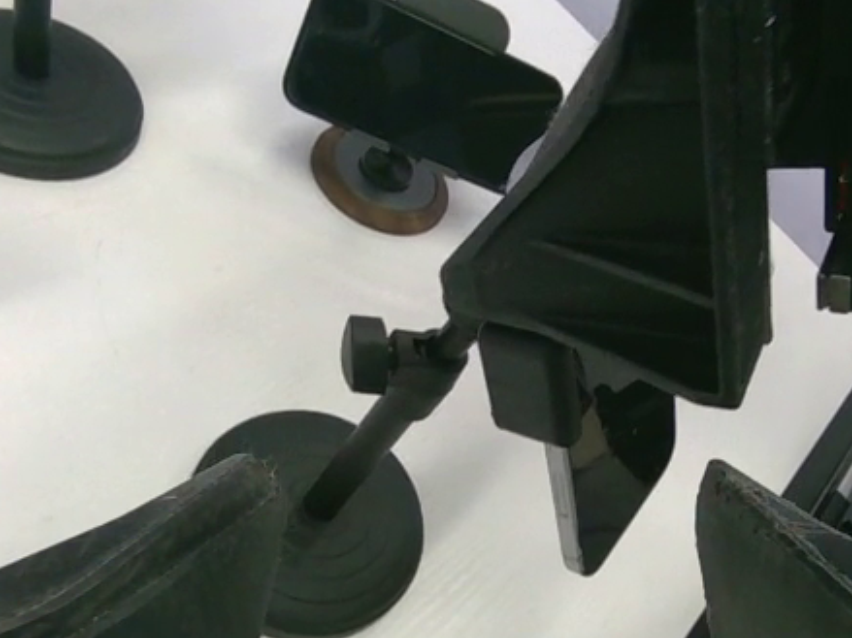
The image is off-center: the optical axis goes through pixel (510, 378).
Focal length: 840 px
If the gripper had to move its fingertip point to the dark phone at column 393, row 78, what x, y, z displacement in cm along the camera axes (x right, y down, z forward) would that be? -> (-6.1, -18.4, 31.9)
